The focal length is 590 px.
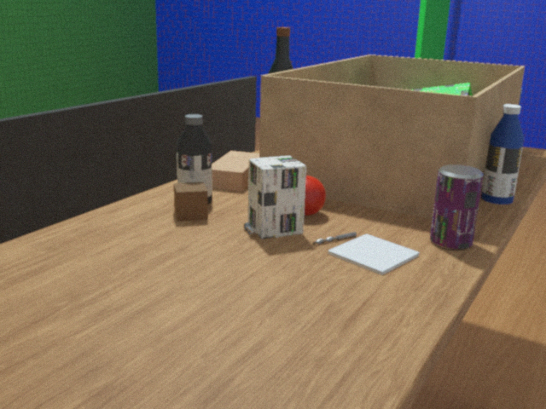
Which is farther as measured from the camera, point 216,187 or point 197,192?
point 216,187

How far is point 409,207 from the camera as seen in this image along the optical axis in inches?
41.67

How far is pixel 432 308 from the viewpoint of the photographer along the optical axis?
2.433ft

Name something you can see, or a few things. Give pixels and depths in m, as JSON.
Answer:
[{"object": "can", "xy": [455, 207], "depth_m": 0.888}, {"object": "bottle", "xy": [194, 154], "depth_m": 1.038}, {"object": "box", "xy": [232, 171], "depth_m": 1.150}, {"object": "block", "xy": [190, 201], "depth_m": 0.991}]

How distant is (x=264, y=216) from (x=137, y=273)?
22.0 centimetres

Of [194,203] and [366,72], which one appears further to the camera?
[366,72]

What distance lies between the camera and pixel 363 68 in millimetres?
1585

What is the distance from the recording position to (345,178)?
1104 millimetres

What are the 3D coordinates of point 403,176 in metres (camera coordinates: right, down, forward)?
(0.231, -0.049, 1.048)

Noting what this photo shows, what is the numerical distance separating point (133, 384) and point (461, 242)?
1.806ft

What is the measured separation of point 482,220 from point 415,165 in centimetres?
15.7

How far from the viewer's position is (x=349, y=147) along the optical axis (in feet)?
3.552

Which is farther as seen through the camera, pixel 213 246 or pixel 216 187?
pixel 216 187

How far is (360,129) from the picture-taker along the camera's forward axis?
106.2 cm

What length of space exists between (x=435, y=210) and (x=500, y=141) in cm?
27.9

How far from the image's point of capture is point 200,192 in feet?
3.251

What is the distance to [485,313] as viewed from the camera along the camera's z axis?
195.1 cm

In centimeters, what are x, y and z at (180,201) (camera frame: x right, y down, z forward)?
(-15.5, -0.5, 98.7)
